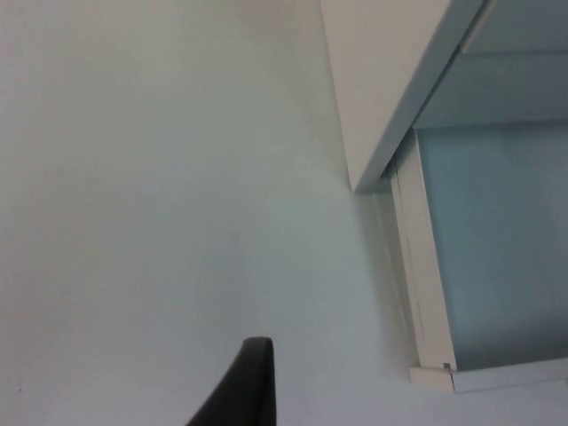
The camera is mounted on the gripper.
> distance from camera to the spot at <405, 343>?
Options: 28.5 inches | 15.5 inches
15.5 inches
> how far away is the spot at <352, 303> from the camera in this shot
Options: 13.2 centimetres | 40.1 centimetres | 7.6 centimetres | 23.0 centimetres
40.1 centimetres
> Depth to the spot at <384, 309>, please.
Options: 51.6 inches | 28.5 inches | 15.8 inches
15.8 inches
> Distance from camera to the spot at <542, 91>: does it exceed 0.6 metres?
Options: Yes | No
No
